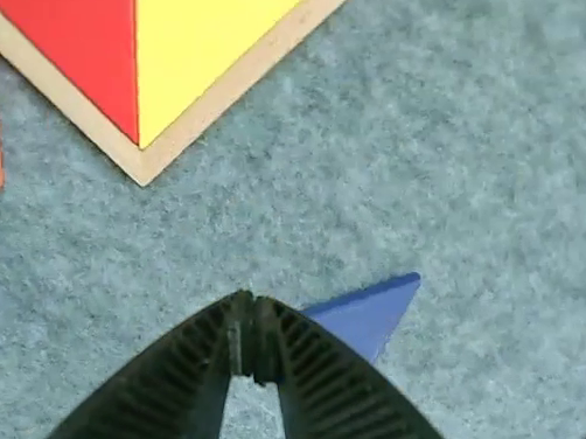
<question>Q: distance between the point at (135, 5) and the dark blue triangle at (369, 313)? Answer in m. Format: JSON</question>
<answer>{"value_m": 0.137}</answer>
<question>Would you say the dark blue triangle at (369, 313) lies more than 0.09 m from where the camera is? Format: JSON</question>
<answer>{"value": true}</answer>
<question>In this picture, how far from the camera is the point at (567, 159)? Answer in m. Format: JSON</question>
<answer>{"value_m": 0.195}</answer>
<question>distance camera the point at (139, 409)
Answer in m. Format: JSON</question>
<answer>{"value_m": 0.087}</answer>
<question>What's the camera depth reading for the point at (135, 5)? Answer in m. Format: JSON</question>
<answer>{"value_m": 0.165}</answer>
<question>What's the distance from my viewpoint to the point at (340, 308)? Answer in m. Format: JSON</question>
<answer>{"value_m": 0.204}</answer>
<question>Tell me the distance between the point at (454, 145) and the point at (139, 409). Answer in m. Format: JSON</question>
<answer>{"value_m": 0.146}</answer>
